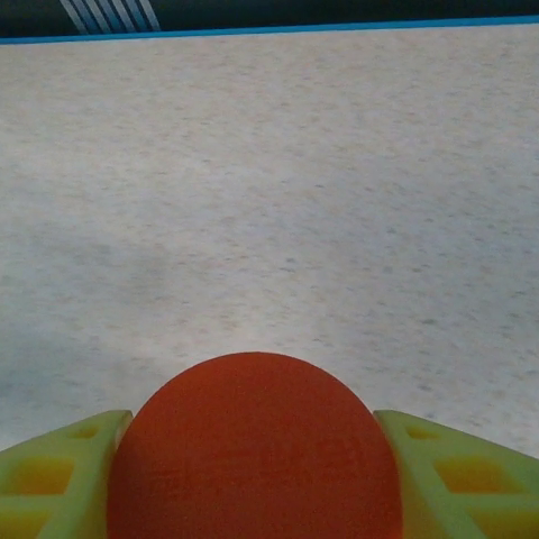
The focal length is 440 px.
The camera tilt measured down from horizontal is 62 degrees.
